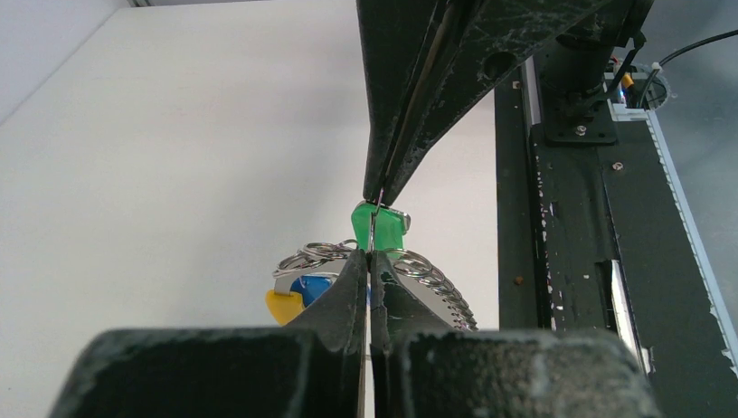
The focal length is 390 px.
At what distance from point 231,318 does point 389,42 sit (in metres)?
0.314

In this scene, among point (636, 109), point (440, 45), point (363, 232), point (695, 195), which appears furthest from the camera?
point (636, 109)

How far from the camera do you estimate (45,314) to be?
0.378m

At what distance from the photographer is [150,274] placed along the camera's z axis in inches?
15.33

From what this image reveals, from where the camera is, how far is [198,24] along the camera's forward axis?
0.678 m

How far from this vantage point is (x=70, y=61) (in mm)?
662

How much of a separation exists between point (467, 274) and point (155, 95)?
20.10 inches

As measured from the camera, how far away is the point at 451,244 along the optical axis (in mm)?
363

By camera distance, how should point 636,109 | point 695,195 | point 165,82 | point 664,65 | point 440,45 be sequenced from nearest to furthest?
point 440,45 < point 695,195 < point 636,109 < point 664,65 < point 165,82

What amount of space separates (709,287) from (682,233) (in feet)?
0.164

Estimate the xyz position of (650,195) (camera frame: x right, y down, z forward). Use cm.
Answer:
(26.3, -1.2, 35.7)

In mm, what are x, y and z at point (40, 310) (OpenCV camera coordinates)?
(-321, 99, 381)

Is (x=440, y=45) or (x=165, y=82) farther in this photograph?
(x=165, y=82)

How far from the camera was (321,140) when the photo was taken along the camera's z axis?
1.541 feet

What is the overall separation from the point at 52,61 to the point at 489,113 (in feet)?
2.304

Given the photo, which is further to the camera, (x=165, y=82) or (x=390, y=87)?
(x=165, y=82)

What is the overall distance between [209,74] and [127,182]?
0.209 m

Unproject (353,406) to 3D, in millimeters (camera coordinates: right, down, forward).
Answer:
(-2, 29, 58)

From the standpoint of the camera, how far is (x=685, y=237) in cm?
32.8

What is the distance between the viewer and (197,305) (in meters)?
0.362

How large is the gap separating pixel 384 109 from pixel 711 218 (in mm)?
372

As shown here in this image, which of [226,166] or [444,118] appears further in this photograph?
[226,166]

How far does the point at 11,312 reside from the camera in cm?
38.4
